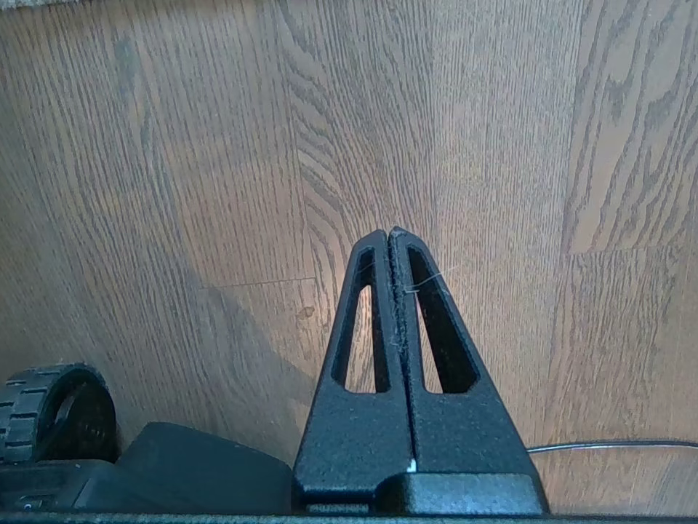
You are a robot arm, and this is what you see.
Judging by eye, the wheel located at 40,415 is 42.5 cm from the camera.
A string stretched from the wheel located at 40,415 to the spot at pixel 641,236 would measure 59.7 cm.
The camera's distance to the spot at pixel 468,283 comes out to 48.0 cm.
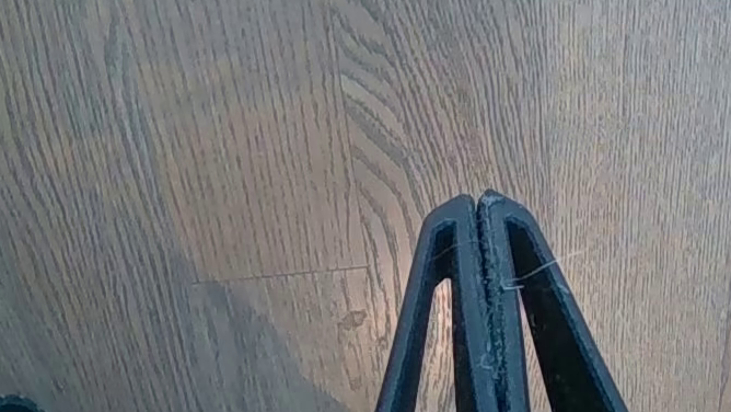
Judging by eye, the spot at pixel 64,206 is 48.3 cm from the camera.
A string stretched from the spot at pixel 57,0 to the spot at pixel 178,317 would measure 21.7 cm.
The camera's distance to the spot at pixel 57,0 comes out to 43.6 cm.
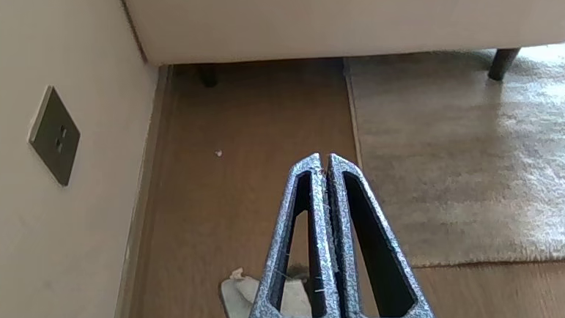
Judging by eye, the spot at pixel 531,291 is 78.6 cm from the camera.
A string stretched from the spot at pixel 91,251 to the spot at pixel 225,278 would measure 25.8 cm.
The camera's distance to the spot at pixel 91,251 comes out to 63.7 cm.
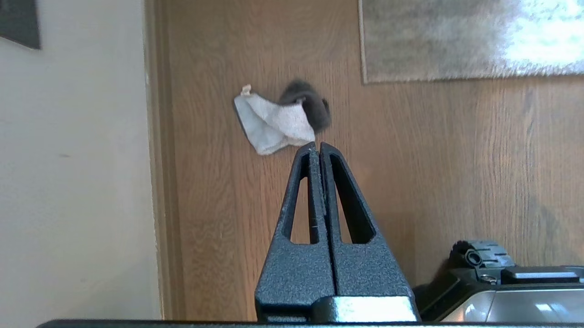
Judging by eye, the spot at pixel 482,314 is 38.2 cm from the camera.
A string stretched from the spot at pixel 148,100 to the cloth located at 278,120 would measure 24.5 cm.
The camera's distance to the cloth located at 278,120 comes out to 55.4 cm.
